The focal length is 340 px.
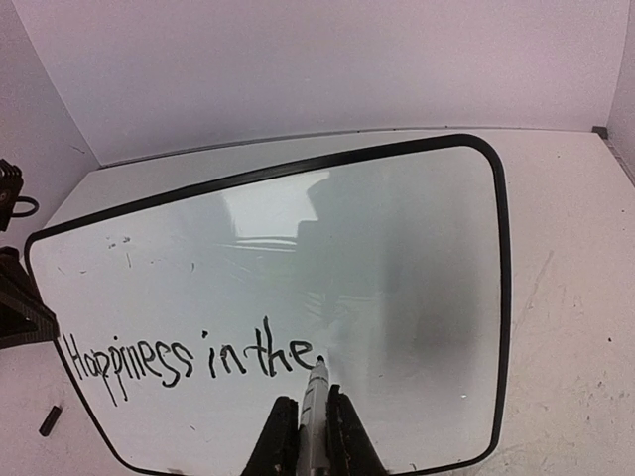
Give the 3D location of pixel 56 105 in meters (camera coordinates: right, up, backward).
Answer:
(-0.644, 0.343, -0.658)

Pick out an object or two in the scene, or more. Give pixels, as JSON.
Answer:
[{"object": "marker", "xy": [316, 392]}]

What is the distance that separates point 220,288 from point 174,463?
16.2 cm

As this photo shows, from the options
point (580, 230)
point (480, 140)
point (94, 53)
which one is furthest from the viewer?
point (94, 53)

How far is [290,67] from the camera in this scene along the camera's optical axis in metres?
0.53

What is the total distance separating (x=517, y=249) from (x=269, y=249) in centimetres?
28.3

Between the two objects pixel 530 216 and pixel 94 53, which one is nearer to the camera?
pixel 530 216

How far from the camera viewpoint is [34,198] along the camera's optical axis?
63.0 centimetres

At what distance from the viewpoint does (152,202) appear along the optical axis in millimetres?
166

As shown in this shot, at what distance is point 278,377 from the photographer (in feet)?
0.59

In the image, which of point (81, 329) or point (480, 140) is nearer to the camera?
point (480, 140)

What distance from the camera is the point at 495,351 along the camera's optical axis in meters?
0.16

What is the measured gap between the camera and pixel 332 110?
0.57m

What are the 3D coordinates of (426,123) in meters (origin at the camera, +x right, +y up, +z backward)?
(0.201, 0.203, -0.546)

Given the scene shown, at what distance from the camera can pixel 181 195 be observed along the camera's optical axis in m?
0.16

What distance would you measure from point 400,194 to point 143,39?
24.93 inches

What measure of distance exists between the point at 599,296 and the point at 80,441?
0.56 m

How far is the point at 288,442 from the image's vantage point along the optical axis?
67mm
